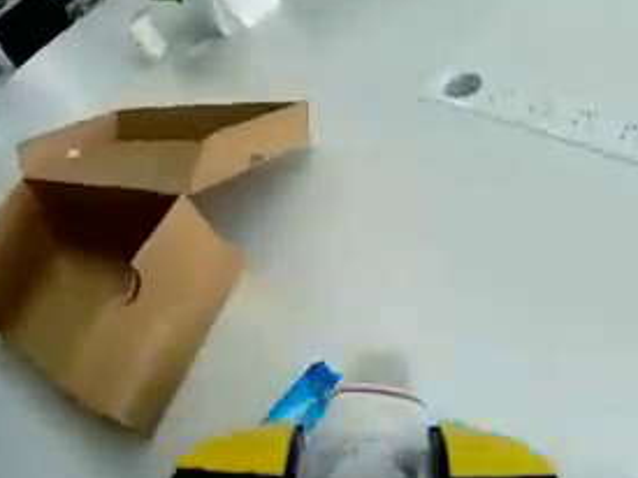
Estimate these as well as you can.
Tell me how far it is between the spot at pixel 506,365 and the box near 124,228. Roughly is fine. Answer in a sentence. Answer: The estimated distance from the box near 124,228 to the spot at pixel 506,365 is 0.35 metres.
checking depth order, the spot at pixel 488,49 or the white power strip near 588,131 nearer the camera? Answer in a sentence. Answer: In the depth comparison of the spot at pixel 488,49 and the white power strip near 588,131, the closer one is the white power strip near 588,131.
Less than 0.57 metres from the camera: is that where the box near 124,228 is? Yes or no? Answer: Yes.
What's the distance from my viewpoint to the spot at pixel 288,228? Roughly is fine. Answer in a sentence. Answer: The spot at pixel 288,228 is at a depth of 0.40 metres.
Find the distance between the spot at pixel 506,365 and the camera. Roughly is fine. Answer in a sentence. Answer: From the lens, the spot at pixel 506,365 is about 0.26 metres away.
I want the depth gap: how far behind the spot at pixel 625,230 is the spot at pixel 87,177? Roughly is fine. Answer in a sentence. Answer: From the camera, the spot at pixel 87,177 is more distant than the spot at pixel 625,230 by 0.13 metres.
